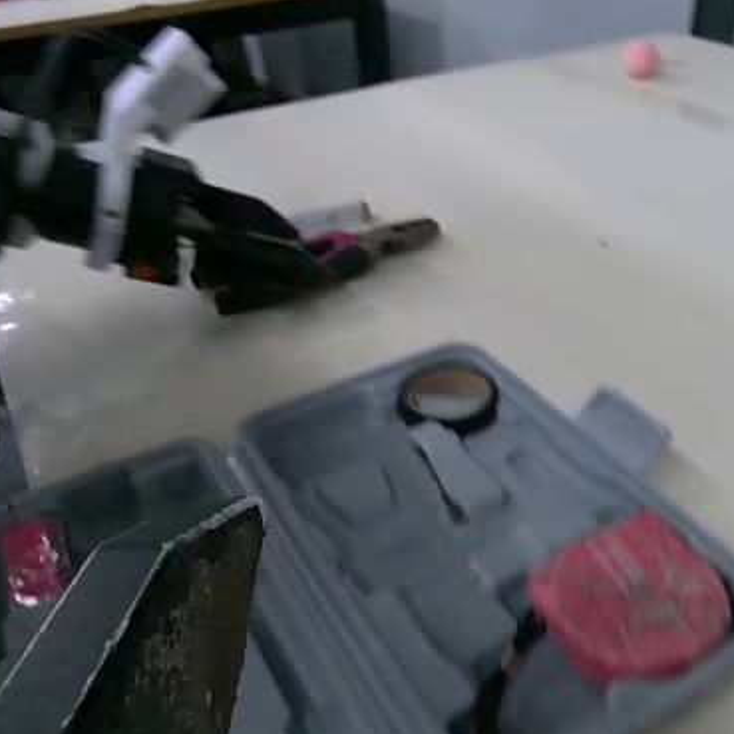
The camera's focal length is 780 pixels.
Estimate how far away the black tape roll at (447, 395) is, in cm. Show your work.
Real span: about 4.6 cm
Edge pixels: (400, 386), (497, 406)
Span in pixels = sqrt((497 - 400)^2 + (406 - 386)^2) = 99 px
Depth = focal length * real span / span in pixels = 780 * 4.6 / 99 = 36.2 cm
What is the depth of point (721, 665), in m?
0.227
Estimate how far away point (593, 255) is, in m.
0.463
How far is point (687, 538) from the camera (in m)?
0.267
